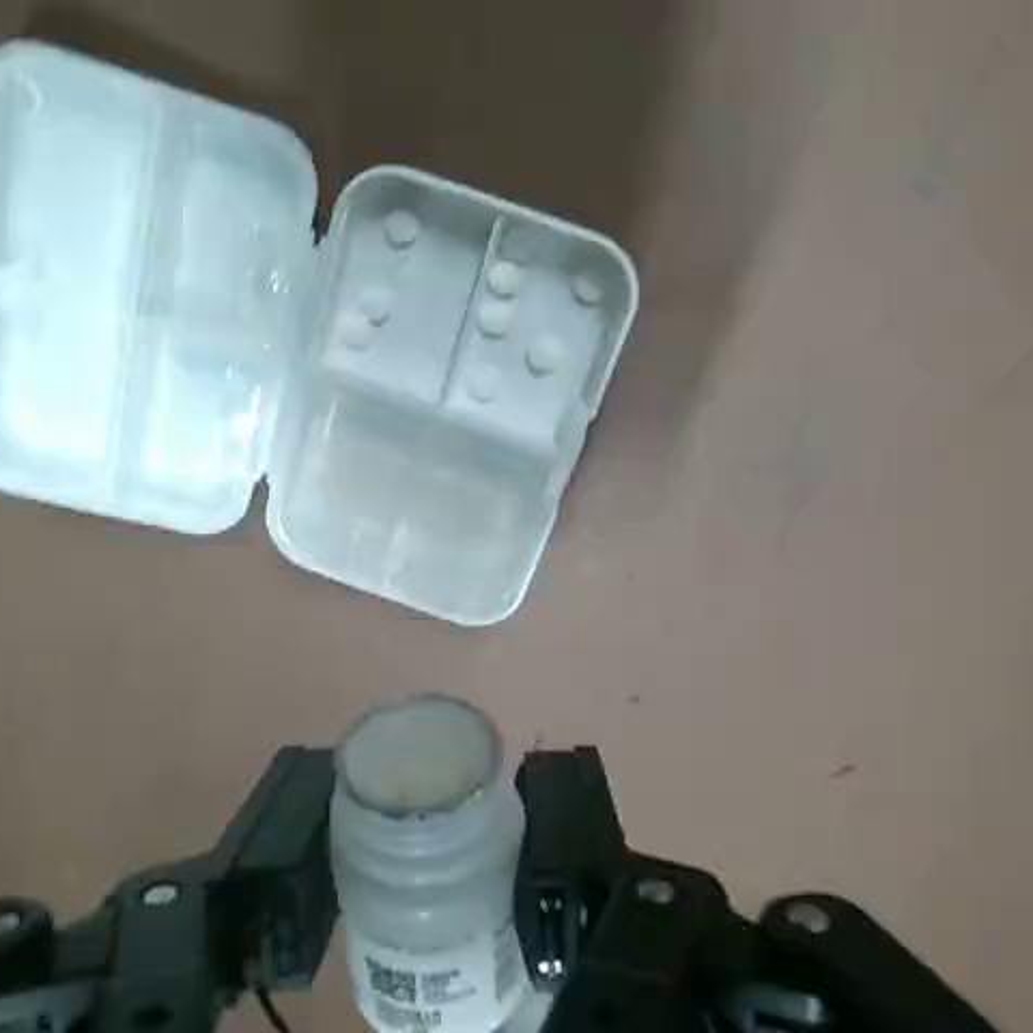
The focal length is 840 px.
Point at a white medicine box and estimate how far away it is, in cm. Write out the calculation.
Location: (435, 412)
Endpoints: (171, 528), (301, 145)
Apparent span = √((301 − 171)² + (528 − 145)²) = 404 px
Real span ≈ 10.7 cm
Distance = focal length × real span ÷ apparent span = 840 × 10.7 ÷ 404 = 22.2 cm
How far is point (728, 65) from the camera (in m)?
0.190
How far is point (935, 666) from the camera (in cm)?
26.1
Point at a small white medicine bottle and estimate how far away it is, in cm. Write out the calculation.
Location: (416, 851)
Endpoints: (334, 879), (516, 859)
Apparent span = √((516 − 334)² + (879 − 859)²) = 183 px
Real span ≈ 2.6 cm
Distance = focal length × real span ÷ apparent span = 840 × 2.6 ÷ 183 = 11.9 cm
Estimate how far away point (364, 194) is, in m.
0.191
